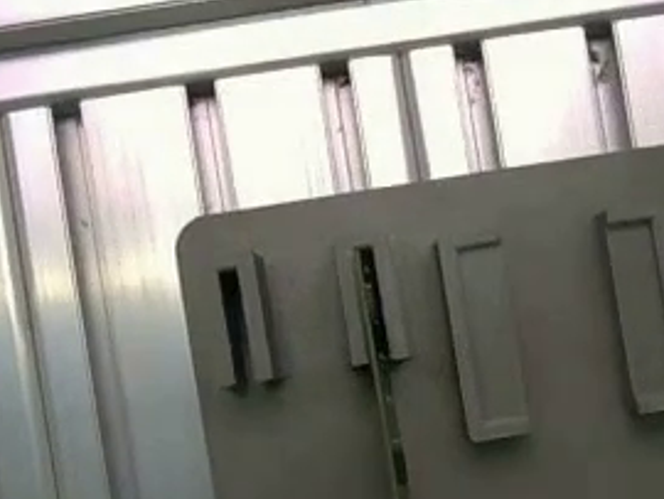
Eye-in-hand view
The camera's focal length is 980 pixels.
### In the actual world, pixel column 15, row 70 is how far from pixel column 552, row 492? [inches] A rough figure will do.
roughly 8 in

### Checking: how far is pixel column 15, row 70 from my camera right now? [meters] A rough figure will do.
roughly 0.30 m

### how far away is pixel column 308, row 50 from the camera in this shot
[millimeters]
roughly 294 mm

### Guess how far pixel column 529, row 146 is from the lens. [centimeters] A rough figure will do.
roughly 29 cm

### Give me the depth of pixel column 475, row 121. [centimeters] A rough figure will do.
roughly 29 cm

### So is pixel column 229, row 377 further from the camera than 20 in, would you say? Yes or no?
no

